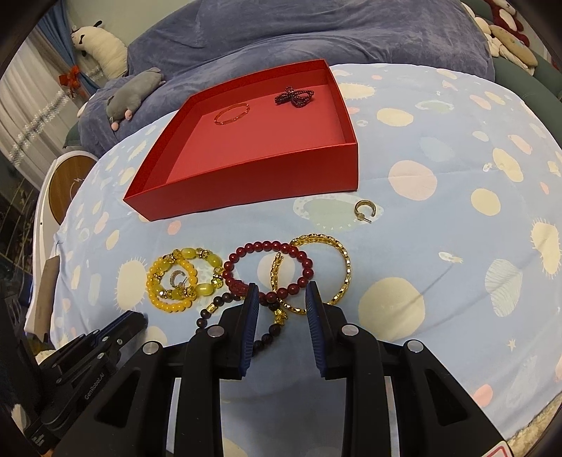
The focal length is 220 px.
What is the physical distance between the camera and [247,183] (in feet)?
0.572

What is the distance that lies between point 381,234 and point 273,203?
96 mm

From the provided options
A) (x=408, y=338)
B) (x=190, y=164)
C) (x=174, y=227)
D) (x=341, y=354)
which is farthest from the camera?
(x=190, y=164)

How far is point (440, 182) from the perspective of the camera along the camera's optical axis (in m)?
0.155

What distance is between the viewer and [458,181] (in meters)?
0.150

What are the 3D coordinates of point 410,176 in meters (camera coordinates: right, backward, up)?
(0.116, -0.167, 0.054)

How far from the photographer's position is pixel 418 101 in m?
0.219

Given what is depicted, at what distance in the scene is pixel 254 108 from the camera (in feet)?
0.977

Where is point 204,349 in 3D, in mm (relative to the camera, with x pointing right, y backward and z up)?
(-27, -64, -39)

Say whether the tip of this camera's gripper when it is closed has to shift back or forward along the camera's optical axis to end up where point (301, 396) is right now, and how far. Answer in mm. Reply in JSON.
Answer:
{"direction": "back", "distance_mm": 18}

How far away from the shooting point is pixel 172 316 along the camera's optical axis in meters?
0.167

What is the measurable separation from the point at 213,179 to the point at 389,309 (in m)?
0.164

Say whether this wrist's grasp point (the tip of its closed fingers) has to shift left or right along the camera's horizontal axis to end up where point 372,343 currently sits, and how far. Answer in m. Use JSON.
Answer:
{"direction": "right", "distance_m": 0.031}

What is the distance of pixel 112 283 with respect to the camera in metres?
0.209

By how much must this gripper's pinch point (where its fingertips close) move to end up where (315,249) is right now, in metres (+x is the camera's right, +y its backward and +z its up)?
(0.024, -0.032, 0.027)

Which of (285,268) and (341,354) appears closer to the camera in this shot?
(341,354)

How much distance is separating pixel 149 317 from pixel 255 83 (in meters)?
0.361

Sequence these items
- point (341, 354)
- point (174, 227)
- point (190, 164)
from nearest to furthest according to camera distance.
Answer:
point (341, 354) → point (174, 227) → point (190, 164)

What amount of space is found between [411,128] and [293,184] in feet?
0.539

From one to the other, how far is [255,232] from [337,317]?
11.5 cm

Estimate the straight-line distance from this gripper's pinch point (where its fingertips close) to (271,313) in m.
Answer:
0.027

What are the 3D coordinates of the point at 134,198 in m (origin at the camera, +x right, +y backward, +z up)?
(-0.160, -0.193, 0.041)

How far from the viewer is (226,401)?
0.119m

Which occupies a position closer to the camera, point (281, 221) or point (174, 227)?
point (281, 221)

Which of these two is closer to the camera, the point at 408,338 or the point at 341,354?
the point at 341,354

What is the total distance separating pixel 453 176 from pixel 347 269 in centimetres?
14.3

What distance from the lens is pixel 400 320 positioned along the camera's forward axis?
0.118m
